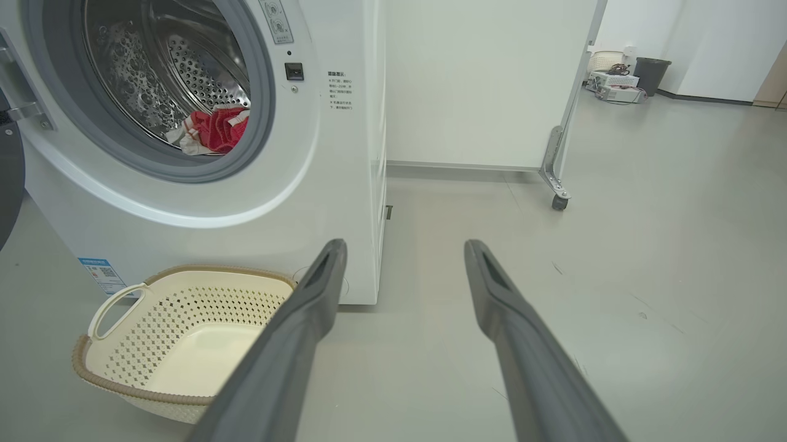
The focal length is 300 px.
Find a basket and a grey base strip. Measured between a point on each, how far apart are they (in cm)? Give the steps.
Basket: pixel (168, 353), depth ~ 51.3 cm
Grey base strip: pixel (662, 93), depth ~ 246.1 cm
Gap in the image plane ~ 296.7 cm
Depth gap = 246.1 - 51.3 = 194.8 cm
Straight-line distance = sqrt(gap in the image plane**2 + depth gap**2) = sqrt(296.7**2 + 194.8**2) = 354.9 cm
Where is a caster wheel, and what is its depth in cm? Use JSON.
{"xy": [558, 203], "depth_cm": 94.7}
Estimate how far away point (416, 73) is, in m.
0.88
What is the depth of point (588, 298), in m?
0.66
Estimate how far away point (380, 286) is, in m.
0.68
